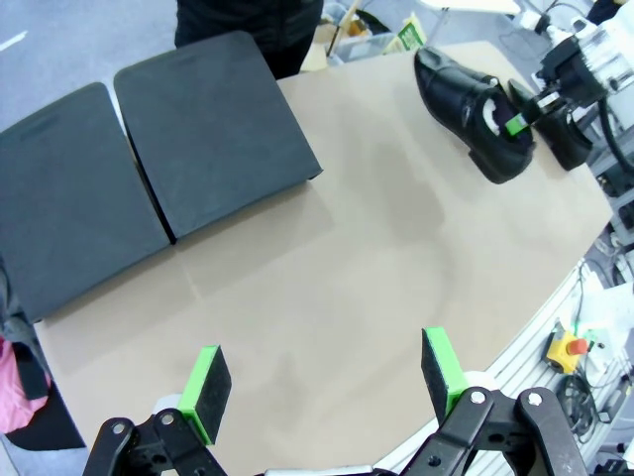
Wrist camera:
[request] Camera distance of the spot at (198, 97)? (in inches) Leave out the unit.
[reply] 17.0
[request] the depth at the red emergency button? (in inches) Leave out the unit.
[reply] 25.5
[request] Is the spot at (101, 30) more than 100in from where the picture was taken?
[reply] No.
